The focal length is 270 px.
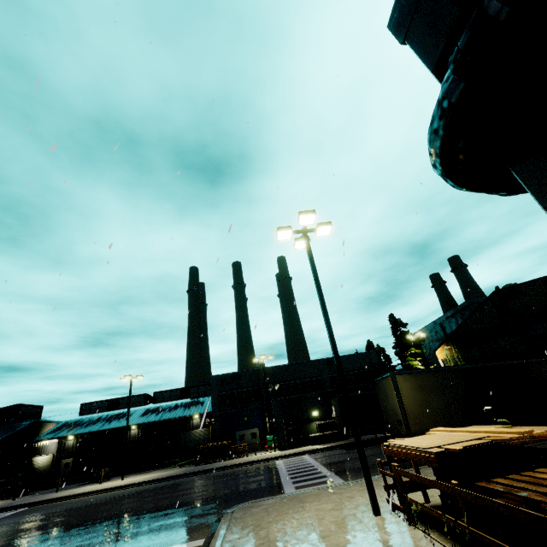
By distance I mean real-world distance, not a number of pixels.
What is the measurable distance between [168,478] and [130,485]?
3209mm

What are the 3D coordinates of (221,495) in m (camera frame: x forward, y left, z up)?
(14.52, 2.74, -11.77)

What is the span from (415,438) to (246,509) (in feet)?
22.9

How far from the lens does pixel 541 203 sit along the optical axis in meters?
3.95

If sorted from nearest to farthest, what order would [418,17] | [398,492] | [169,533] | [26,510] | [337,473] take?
[418,17], [398,492], [169,533], [337,473], [26,510]

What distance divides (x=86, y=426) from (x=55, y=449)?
725cm

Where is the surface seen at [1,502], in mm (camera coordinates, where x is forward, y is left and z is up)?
(26266, 26143, -22039)

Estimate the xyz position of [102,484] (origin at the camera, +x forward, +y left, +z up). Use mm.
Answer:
(27078, 16882, -20859)

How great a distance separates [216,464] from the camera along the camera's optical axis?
26797 mm

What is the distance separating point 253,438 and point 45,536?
2675 cm

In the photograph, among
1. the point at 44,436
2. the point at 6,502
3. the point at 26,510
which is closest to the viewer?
the point at 26,510

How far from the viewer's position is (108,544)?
991 cm

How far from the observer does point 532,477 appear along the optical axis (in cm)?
465

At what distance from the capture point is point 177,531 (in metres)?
10.0

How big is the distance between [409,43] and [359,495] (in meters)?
13.4

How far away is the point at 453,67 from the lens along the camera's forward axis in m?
3.79

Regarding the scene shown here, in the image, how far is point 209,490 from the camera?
16422mm

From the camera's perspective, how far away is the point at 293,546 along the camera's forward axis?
6496mm

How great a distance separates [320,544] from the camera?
638 cm

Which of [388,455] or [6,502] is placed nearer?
[388,455]

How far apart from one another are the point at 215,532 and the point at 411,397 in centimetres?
1012

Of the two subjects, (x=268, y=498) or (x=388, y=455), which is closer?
(x=388, y=455)

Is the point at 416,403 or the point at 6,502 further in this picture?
the point at 6,502
